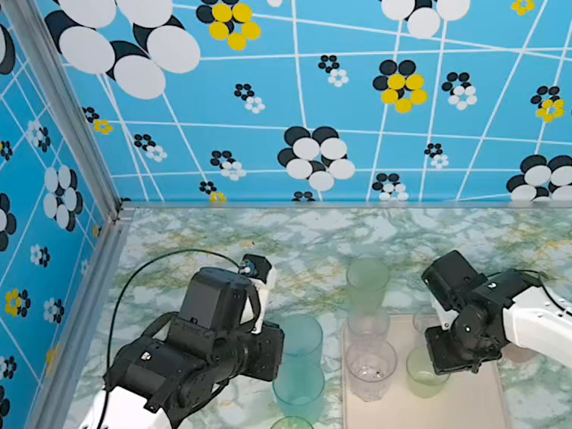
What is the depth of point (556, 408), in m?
0.931
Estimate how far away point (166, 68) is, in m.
1.023
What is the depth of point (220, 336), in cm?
59.0
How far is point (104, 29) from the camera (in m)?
0.960
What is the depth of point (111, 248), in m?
1.187
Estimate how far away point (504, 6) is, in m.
0.934
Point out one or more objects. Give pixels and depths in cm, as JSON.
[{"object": "clear smooth glass", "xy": [370, 362], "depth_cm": 95.7}]
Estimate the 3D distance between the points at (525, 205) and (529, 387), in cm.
47.1
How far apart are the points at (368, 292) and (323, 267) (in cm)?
15.8
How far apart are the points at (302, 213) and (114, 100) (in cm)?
43.2
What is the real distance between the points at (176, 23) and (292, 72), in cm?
21.3
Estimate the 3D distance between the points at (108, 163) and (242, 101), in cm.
33.9
